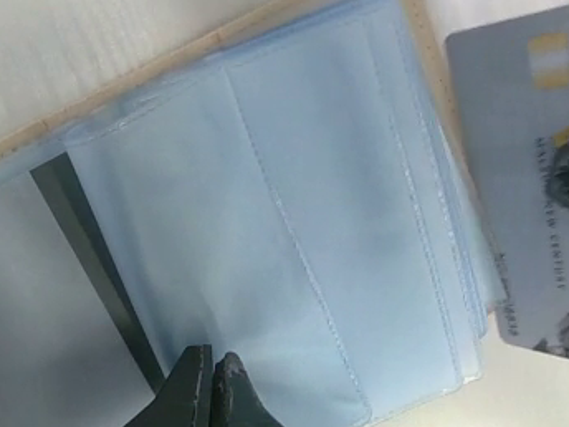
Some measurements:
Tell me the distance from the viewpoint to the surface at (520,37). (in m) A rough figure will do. 0.15 metres
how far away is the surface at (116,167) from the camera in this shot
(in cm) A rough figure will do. 14 centimetres
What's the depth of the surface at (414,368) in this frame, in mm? 174 millimetres
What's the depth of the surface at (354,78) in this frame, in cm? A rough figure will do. 16 centimetres
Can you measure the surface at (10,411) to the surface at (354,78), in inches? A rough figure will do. 4 inches
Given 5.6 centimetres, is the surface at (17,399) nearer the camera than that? no
